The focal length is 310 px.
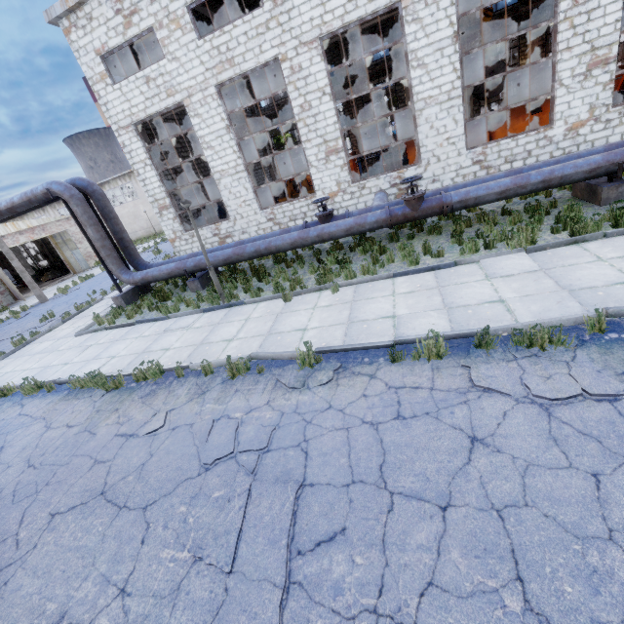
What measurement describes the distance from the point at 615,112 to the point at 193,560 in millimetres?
16590

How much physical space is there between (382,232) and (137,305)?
33.6 ft

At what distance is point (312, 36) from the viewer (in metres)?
11.3

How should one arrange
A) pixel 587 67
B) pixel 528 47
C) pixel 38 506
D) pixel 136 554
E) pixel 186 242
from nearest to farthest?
pixel 136 554
pixel 38 506
pixel 587 67
pixel 186 242
pixel 528 47

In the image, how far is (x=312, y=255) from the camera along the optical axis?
12.2m

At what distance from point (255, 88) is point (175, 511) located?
110 ft

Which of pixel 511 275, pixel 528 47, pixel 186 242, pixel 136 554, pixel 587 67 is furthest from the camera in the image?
pixel 528 47

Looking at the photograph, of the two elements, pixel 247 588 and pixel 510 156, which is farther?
pixel 510 156

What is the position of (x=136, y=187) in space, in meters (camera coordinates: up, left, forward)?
(15.39, 21.67, 38.62)

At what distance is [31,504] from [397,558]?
5542 mm

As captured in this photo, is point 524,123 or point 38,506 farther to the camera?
point 524,123

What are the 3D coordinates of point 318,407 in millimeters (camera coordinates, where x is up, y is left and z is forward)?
(-1481, -99, 4859)

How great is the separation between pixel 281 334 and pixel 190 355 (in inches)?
94.5

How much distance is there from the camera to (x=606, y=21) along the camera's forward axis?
9.61 meters

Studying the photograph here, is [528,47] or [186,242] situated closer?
[186,242]

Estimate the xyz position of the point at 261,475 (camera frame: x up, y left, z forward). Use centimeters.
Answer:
(-213, 66, 407)

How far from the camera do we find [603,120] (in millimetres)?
10742

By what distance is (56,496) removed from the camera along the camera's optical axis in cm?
483

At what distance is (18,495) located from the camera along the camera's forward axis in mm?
5102

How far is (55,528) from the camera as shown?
14.1ft

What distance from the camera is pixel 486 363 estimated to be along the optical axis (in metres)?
4.56

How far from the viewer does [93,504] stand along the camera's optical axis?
4477 millimetres

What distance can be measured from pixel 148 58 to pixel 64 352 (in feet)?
54.1
